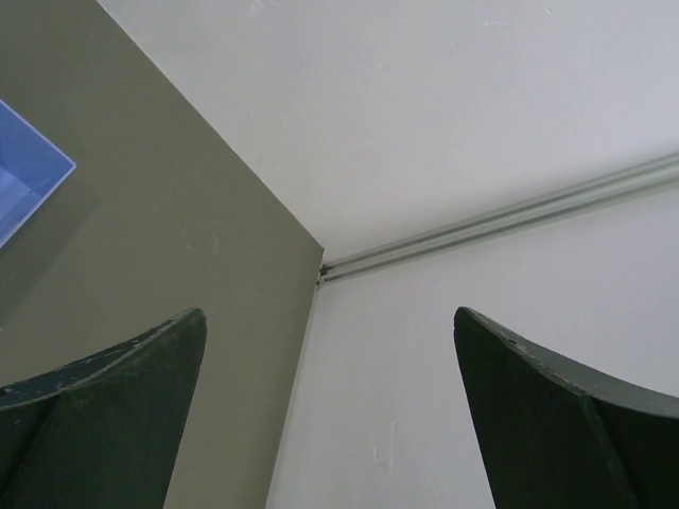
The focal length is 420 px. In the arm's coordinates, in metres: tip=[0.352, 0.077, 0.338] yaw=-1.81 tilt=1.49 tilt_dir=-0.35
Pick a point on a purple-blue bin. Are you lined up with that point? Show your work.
Purple-blue bin: pixel (34, 167)
Where the gripper would land if lowered vertically: left of the picture
Gap right in the picture ≈ -0.048 m (as if seen from straight overhead; perspective puts the point's pixel right of the landing spot)
Gap up in the picture ≈ 0.187 m
Picture right, in the arm's axes = (cos(yaw), sin(yaw)) = (cos(-1.81), sin(-1.81)) = (-0.237, -0.972)
Picture up, in the arm's axes = (-sin(yaw), cos(yaw)) = (0.972, -0.237)
Move = gap right × picture right + gap up × picture up = -0.048 × (-0.237, -0.972) + 0.187 × (0.972, -0.237) = (0.193, 0.002) m
Goal = tip + move = (0.352, 0.077) + (0.193, 0.002) = (0.545, 0.079) m
Distance to move = √(0.193² + 0.002²) = 0.193 m
Lined up (within 0.02 m)? 0.193 ≥ 0.02, so no
